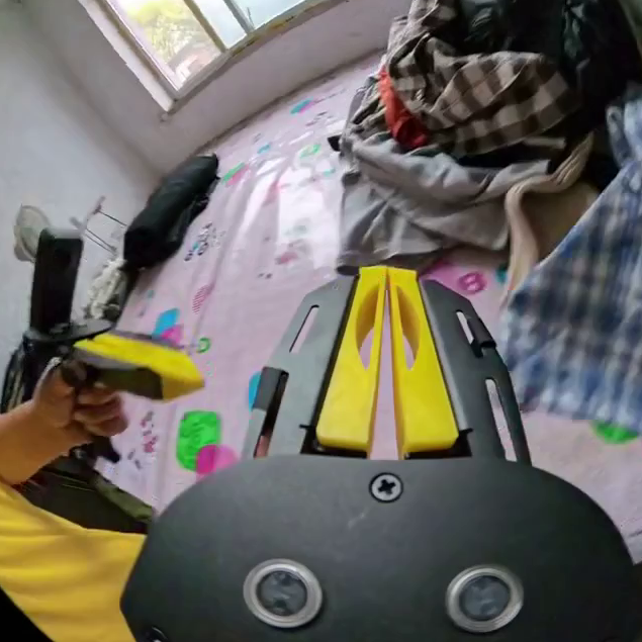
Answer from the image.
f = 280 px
Input: Estimate the camera's range to the spot at pixel (281, 222). Measure in cm. Leave out the unit.
Output: 63.8
Input: closer one? the spot at pixel (558, 206) / the spot at pixel (194, 147)
Output: spot at pixel (558, 206)
Input: distance the spot at pixel (209, 271) and the spot at pixel (213, 78)
Measure in cm. Leave out the unit.
Output: 153.9
Input: How far away does the spot at pixel (586, 147) sit from the point where this was shot (cm)? Leave out the unit.
Output: 17.7
Input: What distance separates the spot at pixel (194, 147) from the spot at pixel (281, 222) (cm)? Leave out the unit.
Output: 173.8
Input: Looking at this photo, what's the depth of the spot at pixel (213, 78) (cm)? Leave out the unit.
Output: 131.3
